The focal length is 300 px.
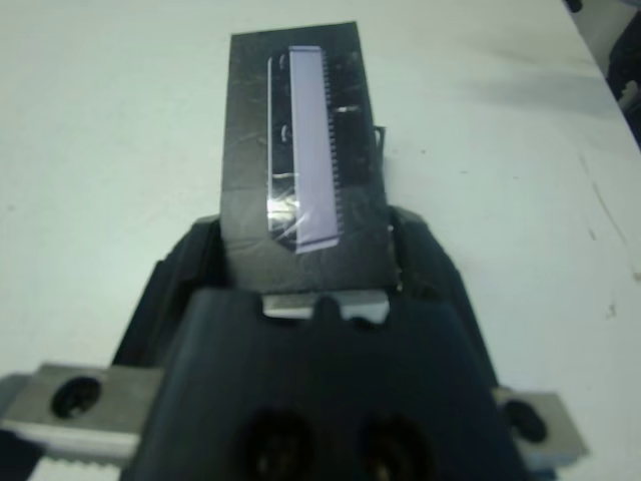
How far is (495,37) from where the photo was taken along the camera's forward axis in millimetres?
307

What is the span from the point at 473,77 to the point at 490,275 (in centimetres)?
20.3

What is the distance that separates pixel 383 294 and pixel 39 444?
0.267ft

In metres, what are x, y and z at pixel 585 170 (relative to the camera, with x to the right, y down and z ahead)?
(0.203, -0.051, 0.208)

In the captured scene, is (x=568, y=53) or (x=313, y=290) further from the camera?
(x=568, y=53)

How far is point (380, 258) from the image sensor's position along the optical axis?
0.09 meters

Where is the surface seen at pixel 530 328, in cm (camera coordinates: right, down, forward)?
(11.9, 4.5, 15.3)

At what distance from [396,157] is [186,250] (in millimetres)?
180

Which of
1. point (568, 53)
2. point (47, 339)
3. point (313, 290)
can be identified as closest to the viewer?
point (313, 290)

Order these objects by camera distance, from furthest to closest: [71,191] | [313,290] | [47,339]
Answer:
1. [71,191]
2. [47,339]
3. [313,290]

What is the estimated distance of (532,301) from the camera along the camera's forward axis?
6.31 inches

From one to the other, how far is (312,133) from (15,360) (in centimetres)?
18.7

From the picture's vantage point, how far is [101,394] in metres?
0.05

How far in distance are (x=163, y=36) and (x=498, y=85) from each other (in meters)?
0.34

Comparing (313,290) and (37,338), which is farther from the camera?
(37,338)

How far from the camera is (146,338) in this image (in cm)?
6.4

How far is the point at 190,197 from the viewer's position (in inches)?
7.92

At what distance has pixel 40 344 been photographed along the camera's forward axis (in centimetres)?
15.3

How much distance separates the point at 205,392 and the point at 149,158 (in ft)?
0.73

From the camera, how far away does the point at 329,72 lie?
0.12 m

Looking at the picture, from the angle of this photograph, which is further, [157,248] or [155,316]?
[157,248]

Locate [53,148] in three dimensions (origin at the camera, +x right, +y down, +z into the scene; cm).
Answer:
(-19.3, -7.2, 22.6)

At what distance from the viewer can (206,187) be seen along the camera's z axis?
0.674 feet
